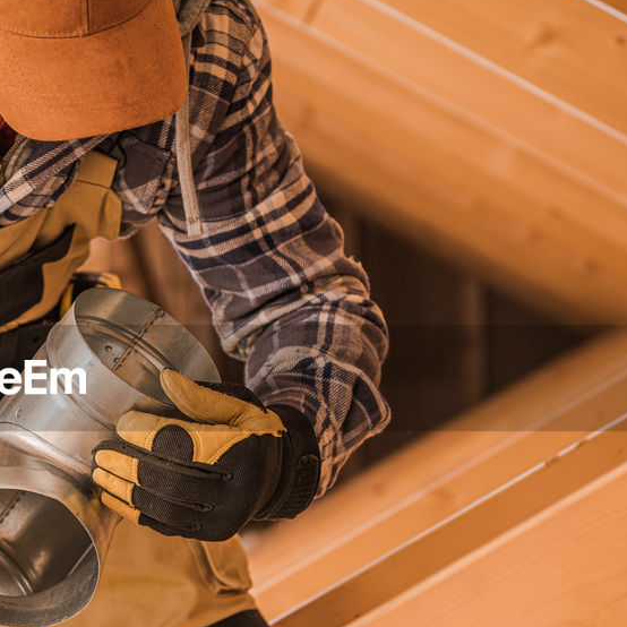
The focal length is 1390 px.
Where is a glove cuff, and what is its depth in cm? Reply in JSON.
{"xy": [295, 466], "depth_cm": 118.0}
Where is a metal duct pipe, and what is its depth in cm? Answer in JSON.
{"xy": [36, 491], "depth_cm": 110.2}
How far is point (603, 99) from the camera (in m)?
1.567
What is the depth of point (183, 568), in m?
1.383
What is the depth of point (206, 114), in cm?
126.1
